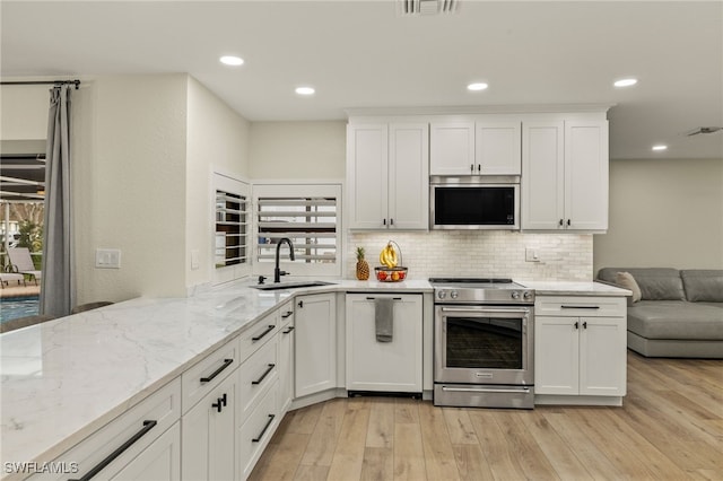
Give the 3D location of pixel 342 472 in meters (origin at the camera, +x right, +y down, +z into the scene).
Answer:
(-0.11, 1.34, 2.47)

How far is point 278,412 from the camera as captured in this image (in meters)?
2.86

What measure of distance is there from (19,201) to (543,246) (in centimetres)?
437

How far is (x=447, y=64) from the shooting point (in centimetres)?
279

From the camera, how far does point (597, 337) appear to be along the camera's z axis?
341 centimetres

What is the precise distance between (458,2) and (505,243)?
8.31 ft

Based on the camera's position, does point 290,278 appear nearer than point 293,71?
No

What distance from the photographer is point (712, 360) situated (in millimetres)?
4738

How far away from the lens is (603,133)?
12.0 feet

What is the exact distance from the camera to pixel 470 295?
135 inches

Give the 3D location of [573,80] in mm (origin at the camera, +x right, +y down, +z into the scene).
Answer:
(1522, -1148, 3082)

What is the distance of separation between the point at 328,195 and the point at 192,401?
9.29 feet

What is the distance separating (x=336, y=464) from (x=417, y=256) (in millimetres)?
2103

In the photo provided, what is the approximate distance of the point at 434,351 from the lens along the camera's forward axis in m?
3.51

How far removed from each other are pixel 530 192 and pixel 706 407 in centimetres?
220

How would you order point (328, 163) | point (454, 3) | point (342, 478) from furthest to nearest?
point (328, 163), point (342, 478), point (454, 3)

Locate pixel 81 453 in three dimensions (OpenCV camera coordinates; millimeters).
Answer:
(-654, 498, 1003)

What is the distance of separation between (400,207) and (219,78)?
178cm

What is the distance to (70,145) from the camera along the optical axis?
2.99 metres

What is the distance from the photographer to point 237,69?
2.89 metres

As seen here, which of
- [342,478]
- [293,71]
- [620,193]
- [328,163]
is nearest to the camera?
[342,478]

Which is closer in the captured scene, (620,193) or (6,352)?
(6,352)
